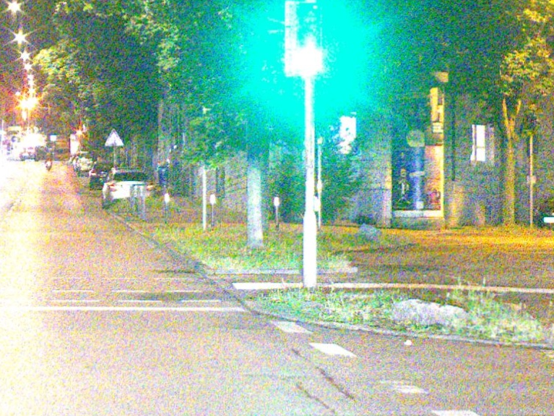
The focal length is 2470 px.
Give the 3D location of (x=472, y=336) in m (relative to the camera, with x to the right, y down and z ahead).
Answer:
(1.80, 1.17, 22.85)

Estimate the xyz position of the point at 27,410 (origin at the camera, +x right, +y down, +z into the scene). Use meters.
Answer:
(-1.56, 1.26, 15.44)

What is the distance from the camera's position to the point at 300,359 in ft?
65.5

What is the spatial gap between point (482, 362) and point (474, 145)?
182 feet

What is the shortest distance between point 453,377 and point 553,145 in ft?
177

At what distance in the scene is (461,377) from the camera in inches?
735

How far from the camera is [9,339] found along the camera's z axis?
21.8 meters

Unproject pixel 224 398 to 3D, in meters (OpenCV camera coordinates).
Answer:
(-0.35, 1.27, 16.62)

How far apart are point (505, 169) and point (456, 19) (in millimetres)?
39744

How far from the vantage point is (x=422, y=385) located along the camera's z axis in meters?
17.8

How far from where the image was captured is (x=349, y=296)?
28515 mm

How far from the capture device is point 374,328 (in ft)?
78.4

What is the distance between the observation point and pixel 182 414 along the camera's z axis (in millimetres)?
15408

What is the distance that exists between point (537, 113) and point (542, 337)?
48888mm

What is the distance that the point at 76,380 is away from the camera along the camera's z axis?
1768 centimetres

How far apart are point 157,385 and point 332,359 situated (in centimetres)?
295

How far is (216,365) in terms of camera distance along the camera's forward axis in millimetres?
19089
